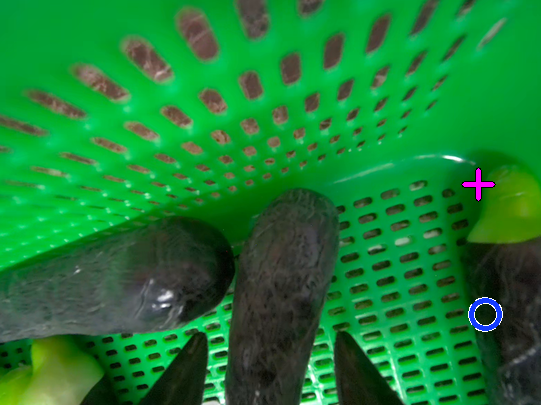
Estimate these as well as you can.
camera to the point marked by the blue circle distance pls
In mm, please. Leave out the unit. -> 84
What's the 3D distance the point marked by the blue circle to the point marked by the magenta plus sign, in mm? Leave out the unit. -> 46
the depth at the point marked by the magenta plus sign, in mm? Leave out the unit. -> 95
